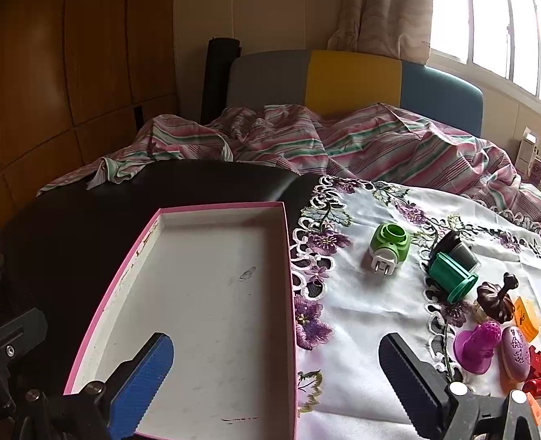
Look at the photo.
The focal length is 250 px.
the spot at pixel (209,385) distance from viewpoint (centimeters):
17
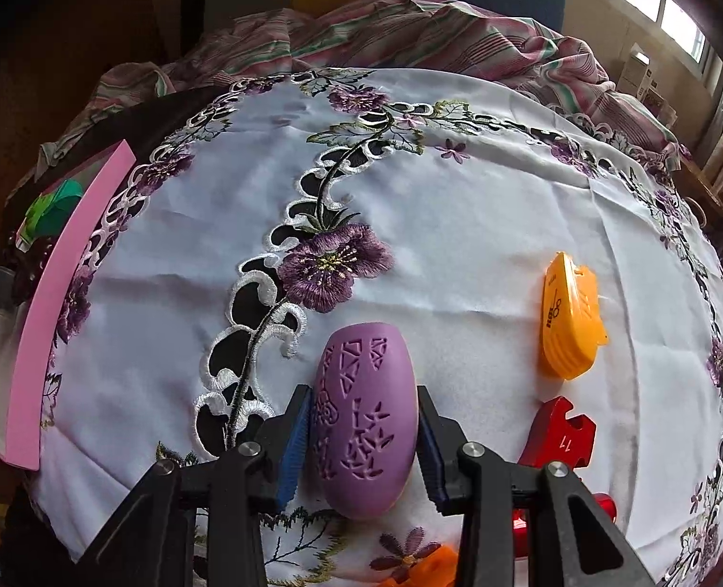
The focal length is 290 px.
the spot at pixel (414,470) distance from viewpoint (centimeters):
10
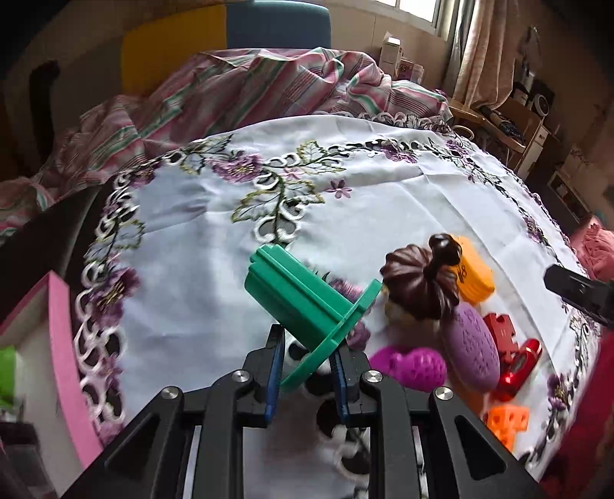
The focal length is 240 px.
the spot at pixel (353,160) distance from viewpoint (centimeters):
28
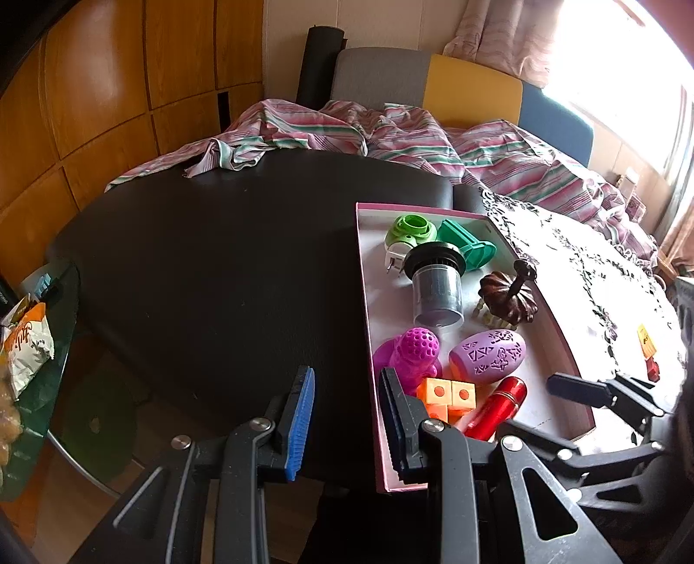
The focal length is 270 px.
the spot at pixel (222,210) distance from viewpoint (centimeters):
36
